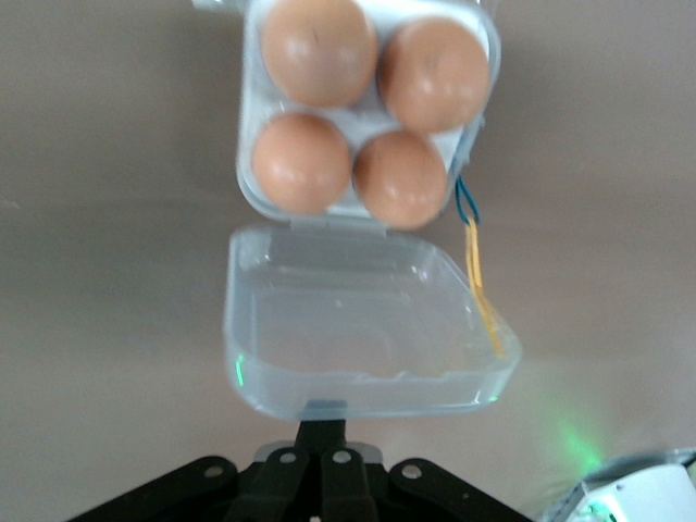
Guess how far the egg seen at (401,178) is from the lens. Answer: 7.2 in.
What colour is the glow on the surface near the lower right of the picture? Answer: The glow is green.
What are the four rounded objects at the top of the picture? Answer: They are eggs.
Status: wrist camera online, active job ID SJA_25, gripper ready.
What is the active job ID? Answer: The active job ID is SJA_25.
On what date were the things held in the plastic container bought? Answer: The photo doesn't show when they were bought, so I can't tell.
